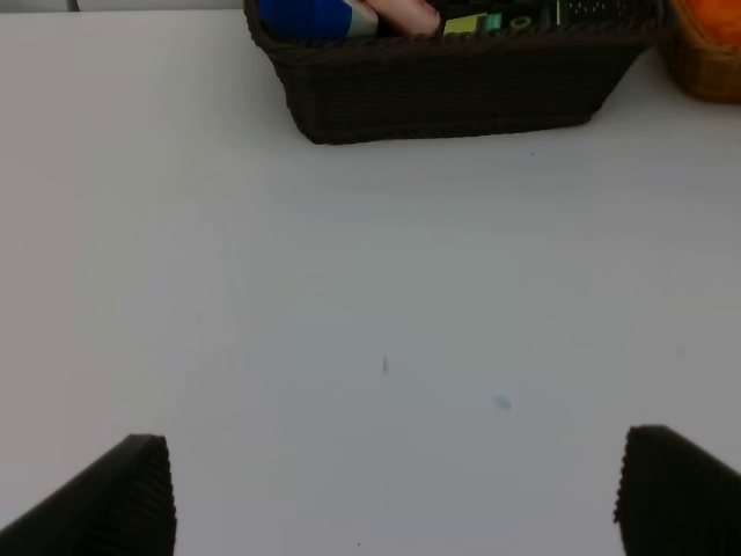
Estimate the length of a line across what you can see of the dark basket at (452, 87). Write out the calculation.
Real size ~ 24.8 cm
Edge pixels: (276, 72), (625, 72)
Size in pixels = 625 - 276 = 349 px
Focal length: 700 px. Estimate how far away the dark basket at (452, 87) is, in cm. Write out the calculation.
Distance = focal length * real size / size in pixels = 700 * 24.8 / 349 = 49.7 cm
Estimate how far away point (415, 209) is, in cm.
50.1
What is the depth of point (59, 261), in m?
0.461
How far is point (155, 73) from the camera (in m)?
0.571
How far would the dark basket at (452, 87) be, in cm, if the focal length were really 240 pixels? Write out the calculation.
Distance = focal length * real size / size in pixels = 240 * 24.8 / 349 = 17.1 cm
